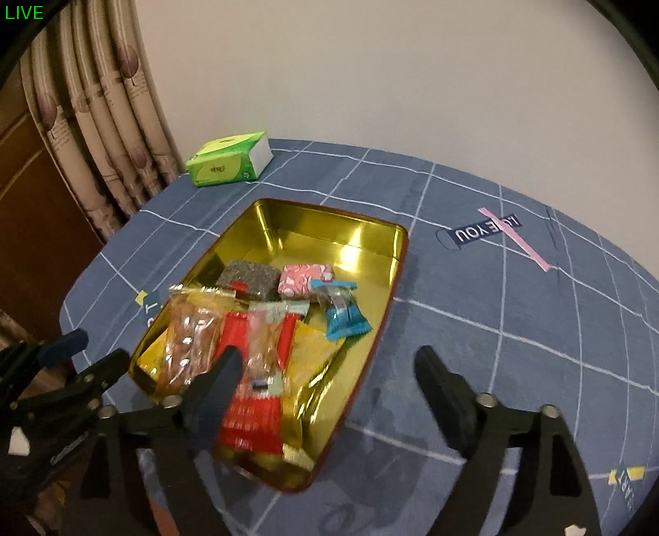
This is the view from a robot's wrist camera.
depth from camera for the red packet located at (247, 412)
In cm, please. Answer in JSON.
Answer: {"estimate_cm": 13.4}
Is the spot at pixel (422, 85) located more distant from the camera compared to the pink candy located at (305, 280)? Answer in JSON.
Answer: {"estimate": true}
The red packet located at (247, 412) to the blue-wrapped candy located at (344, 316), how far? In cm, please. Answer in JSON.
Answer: {"estimate_cm": 10.7}
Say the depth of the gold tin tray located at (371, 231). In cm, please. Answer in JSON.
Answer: {"estimate_cm": 25.2}
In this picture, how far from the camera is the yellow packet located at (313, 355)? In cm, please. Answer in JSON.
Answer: {"estimate_cm": 18.4}
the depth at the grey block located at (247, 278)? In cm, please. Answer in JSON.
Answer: {"estimate_cm": 23.3}
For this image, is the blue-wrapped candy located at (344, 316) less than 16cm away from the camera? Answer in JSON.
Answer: {"estimate": false}
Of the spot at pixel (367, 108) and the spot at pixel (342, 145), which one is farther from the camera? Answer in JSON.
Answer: {"estimate": "spot at pixel (342, 145)"}
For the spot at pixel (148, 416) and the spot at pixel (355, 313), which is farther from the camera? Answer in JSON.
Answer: {"estimate": "spot at pixel (355, 313)"}
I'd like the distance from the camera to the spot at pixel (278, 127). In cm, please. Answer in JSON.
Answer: {"estimate_cm": 49.5}
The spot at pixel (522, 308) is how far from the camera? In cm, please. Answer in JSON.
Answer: {"estimate_cm": 21.4}
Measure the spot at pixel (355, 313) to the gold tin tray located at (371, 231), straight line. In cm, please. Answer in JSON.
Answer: {"estimate_cm": 9.1}
